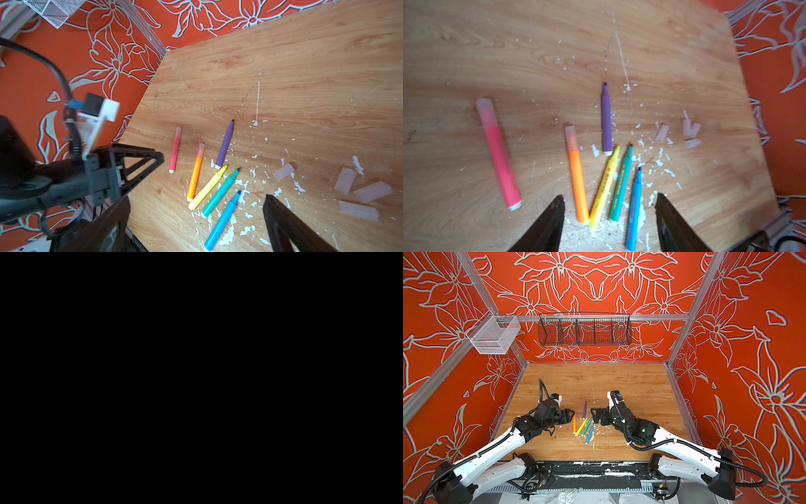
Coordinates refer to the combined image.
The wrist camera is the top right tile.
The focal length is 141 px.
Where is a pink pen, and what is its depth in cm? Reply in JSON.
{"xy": [499, 152], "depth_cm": 17.2}
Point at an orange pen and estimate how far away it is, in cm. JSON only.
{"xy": [576, 174], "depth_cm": 20.7}
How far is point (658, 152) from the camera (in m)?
0.29
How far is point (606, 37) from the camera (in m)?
0.29
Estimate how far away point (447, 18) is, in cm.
18.6
